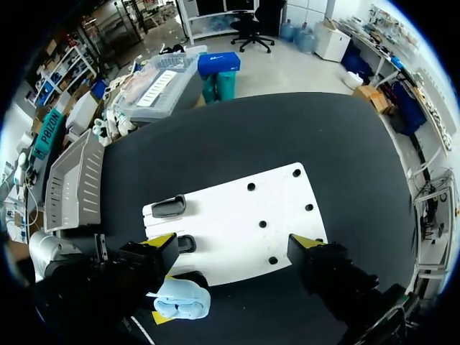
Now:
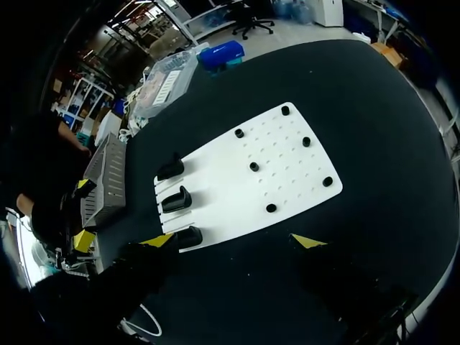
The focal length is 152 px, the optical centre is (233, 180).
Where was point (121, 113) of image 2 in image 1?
[98, 97]
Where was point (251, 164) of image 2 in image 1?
[261, 222]
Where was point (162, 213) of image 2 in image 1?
hidden
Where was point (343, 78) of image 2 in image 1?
[346, 144]
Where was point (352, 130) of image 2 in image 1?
[343, 197]
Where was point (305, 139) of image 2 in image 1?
[309, 205]
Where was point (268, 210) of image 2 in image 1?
[270, 262]
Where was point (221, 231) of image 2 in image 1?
[224, 276]
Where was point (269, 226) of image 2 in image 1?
[268, 272]
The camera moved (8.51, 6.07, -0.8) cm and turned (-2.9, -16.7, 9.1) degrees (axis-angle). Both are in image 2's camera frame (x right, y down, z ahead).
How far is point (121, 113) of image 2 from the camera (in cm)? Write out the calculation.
In image 1: (98, 97)
Lens distortion: too large to triangulate
Depth by eye ≈ 214.5 cm
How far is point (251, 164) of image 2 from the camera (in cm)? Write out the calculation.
In image 1: (261, 222)
Lens distortion: small
Corrected for the turn = (261, 222) rotated by (2.9, 16.7, -9.1) degrees = (317, 209)
Parallax in x = 317 - 251 = 66 px
Pixels from centre = 317 - 233 = 84 px
Depth = (focal length · move right - pixels from centre · move ahead) / parallax = (152 · 8.51 - 84 · (-0.8)) / 66 = (1293.52 - (-67.2)) / 66 = 1360.72 / 66 = 20.6 cm
